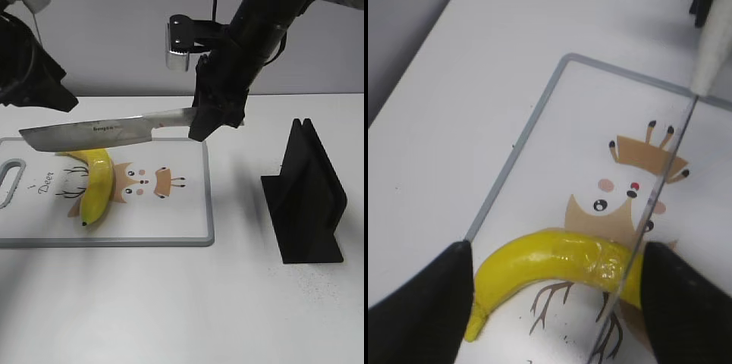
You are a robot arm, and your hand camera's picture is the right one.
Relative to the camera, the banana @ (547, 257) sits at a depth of 25.9 centimeters.
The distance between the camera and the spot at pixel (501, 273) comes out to 26.0 centimeters.
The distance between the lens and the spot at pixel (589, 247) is 25.6 centimeters.
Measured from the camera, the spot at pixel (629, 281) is 24.7 centimeters away.
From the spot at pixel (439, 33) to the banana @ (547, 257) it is 25.0 centimeters.
